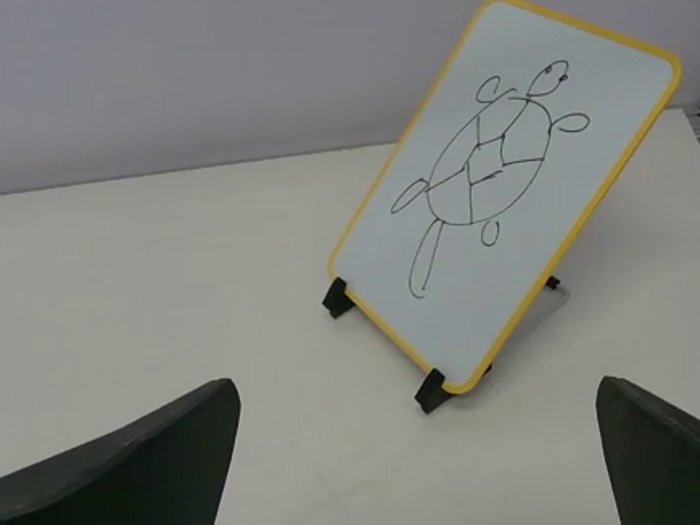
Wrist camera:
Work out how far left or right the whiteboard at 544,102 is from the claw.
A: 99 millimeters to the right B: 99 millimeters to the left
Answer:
A
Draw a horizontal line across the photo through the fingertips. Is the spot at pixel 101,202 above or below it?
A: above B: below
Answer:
A
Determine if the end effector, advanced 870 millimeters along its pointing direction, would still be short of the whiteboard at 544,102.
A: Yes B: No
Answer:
B
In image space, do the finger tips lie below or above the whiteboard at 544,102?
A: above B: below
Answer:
B
